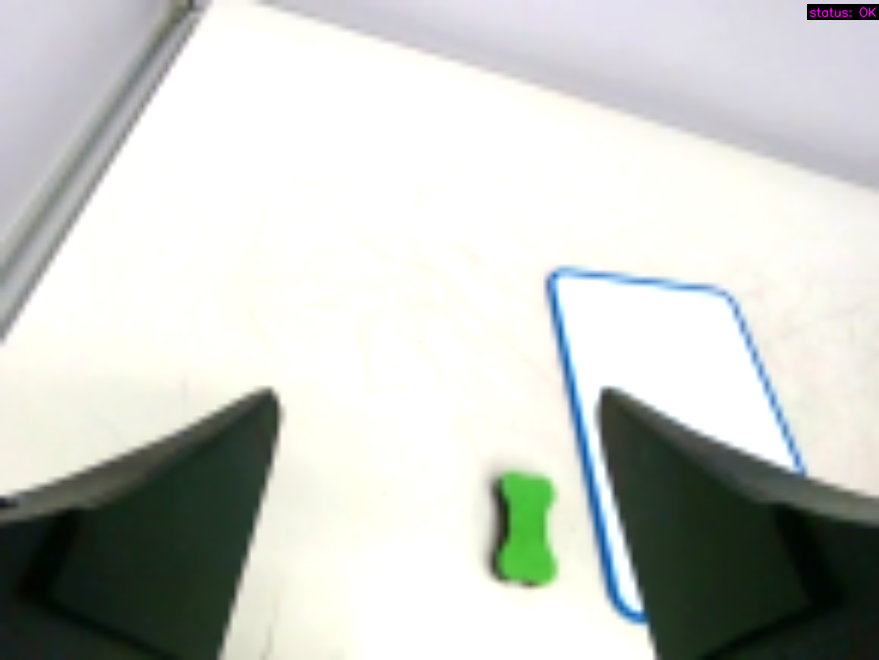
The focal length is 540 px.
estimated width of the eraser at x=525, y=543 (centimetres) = 3.3
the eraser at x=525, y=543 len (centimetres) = 6.9
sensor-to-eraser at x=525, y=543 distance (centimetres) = 35.0
